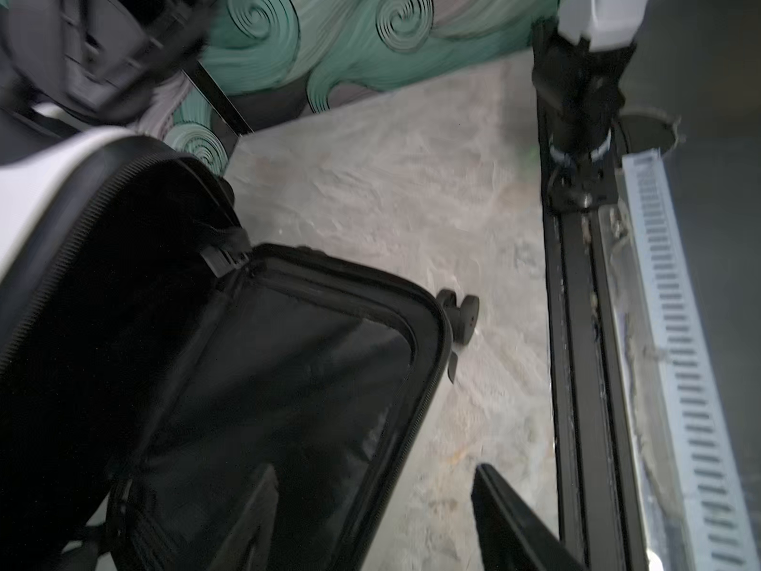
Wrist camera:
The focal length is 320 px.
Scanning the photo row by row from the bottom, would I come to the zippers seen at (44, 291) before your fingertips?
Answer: No.
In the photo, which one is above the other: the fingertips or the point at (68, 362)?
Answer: The point at (68, 362) appears above the fingertips in the photo.
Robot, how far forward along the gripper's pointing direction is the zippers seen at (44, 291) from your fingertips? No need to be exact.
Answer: Close to 0.07 m.
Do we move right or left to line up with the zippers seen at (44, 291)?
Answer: Left, that's it.
